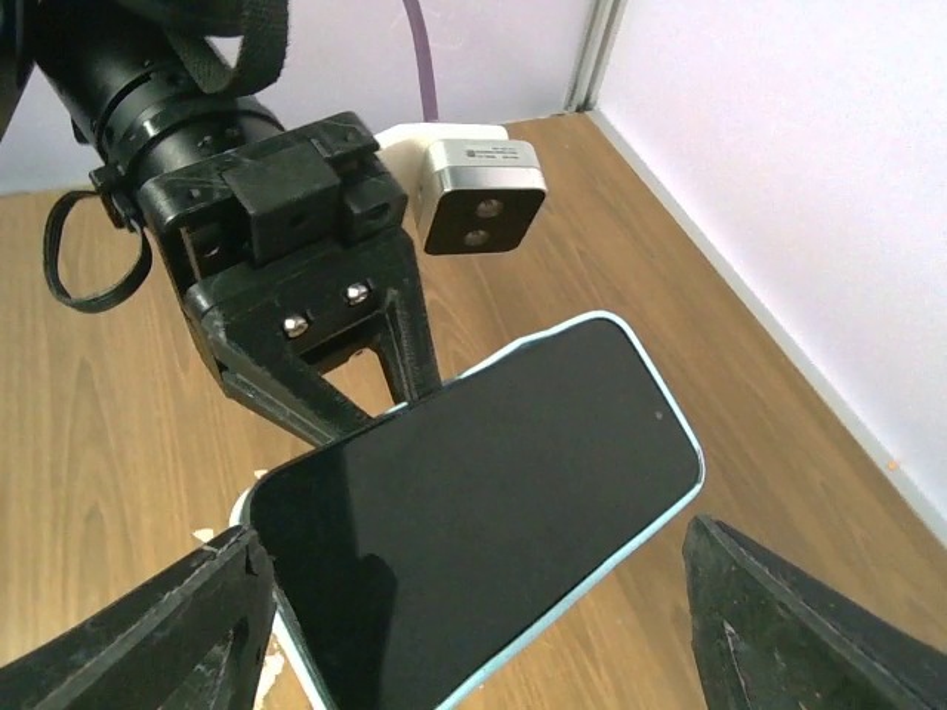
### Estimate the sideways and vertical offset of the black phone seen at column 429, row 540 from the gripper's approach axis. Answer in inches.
0.5 inches to the left / 1.7 inches down

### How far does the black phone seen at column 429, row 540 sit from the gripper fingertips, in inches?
About 2.5 inches

